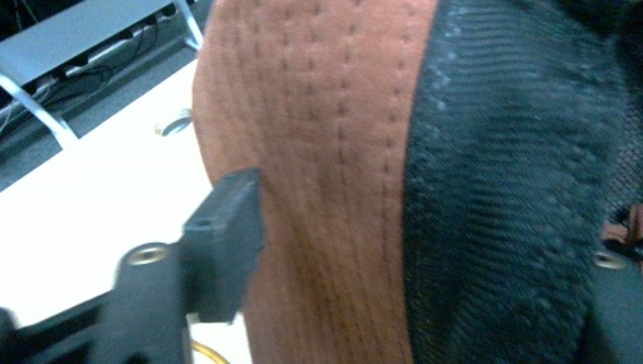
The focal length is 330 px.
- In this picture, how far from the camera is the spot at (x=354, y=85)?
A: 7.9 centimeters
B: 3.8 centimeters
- A
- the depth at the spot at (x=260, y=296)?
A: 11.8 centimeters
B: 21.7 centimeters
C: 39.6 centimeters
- A
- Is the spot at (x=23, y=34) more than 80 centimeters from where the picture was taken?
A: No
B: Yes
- B
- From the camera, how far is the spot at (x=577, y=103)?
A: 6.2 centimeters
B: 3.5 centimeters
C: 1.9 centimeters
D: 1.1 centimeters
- A
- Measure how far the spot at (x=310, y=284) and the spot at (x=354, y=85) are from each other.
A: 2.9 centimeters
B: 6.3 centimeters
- B
